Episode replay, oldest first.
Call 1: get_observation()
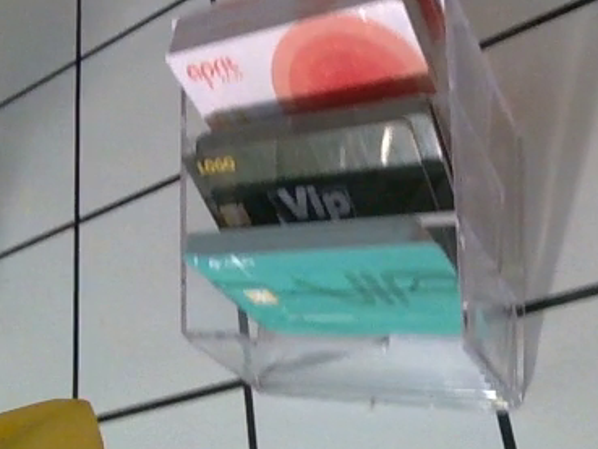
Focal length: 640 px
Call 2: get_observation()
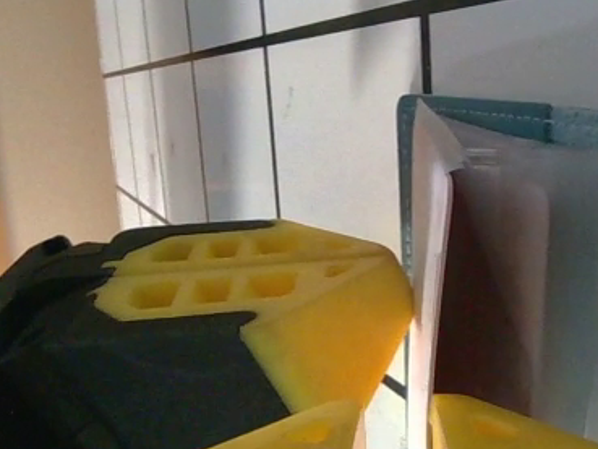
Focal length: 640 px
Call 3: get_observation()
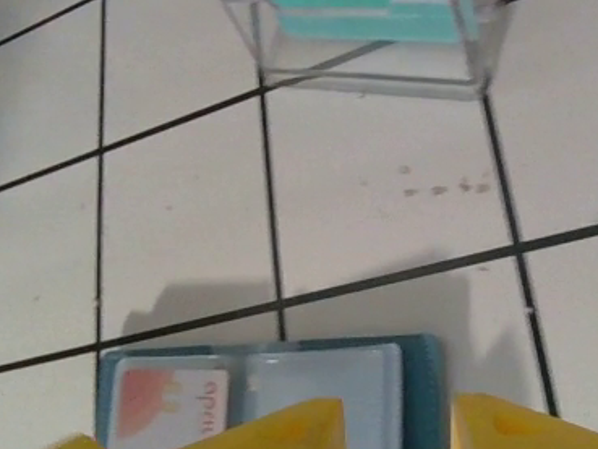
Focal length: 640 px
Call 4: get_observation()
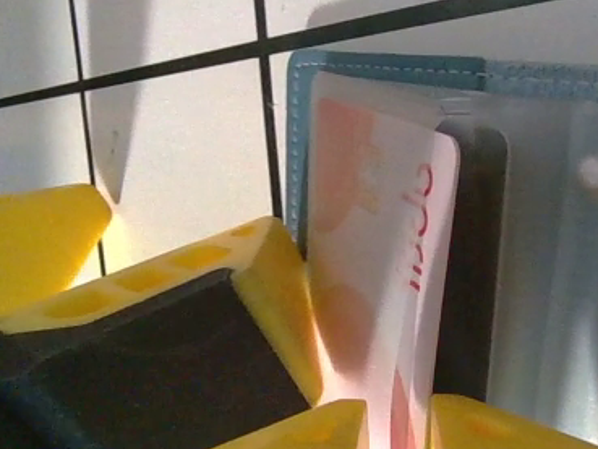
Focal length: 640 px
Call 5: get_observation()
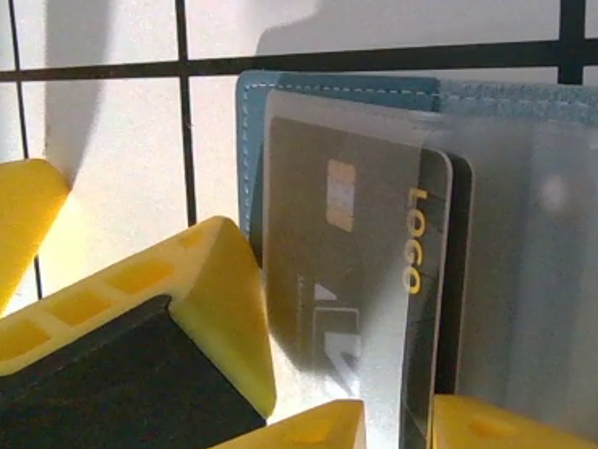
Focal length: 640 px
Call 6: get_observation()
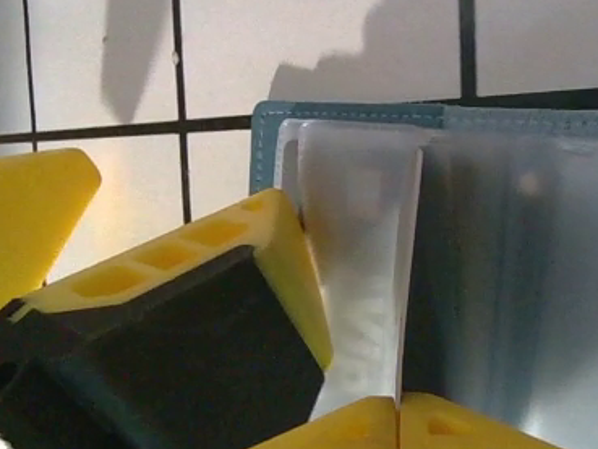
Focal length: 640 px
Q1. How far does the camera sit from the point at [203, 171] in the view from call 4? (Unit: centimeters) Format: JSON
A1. {"value_cm": 18.3}

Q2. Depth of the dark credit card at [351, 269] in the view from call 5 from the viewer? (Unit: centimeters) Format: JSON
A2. {"value_cm": 11.2}

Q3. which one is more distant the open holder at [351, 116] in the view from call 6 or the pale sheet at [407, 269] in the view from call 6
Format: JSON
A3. {"value": "open holder"}

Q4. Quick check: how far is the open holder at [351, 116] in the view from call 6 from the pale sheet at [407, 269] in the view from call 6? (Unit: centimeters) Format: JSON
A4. {"value_cm": 4.3}

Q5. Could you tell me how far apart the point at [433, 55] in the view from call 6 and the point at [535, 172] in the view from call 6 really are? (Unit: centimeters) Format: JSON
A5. {"value_cm": 3.6}

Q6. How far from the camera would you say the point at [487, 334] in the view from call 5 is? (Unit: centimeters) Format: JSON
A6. {"value_cm": 10.5}

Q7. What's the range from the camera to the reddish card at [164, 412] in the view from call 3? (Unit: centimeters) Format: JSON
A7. {"value_cm": 27.1}

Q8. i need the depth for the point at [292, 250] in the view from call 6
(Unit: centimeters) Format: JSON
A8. {"value_cm": 13.2}

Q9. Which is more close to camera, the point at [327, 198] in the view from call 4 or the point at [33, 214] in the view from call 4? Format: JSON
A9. {"value": "point at [327, 198] in the view from call 4"}

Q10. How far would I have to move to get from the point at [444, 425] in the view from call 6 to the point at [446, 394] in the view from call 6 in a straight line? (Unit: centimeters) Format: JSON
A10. {"value_cm": 5.6}

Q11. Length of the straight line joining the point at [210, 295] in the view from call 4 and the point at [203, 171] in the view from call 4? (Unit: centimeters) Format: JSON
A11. {"value_cm": 8.0}

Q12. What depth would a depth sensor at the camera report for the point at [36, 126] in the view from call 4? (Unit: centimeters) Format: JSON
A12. {"value_cm": 26.4}

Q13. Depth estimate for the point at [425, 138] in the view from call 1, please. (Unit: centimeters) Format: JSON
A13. {"value_cm": 17.5}

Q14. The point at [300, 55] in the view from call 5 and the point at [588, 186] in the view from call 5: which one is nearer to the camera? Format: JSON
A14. {"value": "point at [588, 186] in the view from call 5"}

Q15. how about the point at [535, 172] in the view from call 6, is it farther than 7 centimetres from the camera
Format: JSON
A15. {"value": true}

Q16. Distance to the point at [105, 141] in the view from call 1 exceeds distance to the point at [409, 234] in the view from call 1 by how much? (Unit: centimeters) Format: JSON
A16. {"value_cm": 17.7}

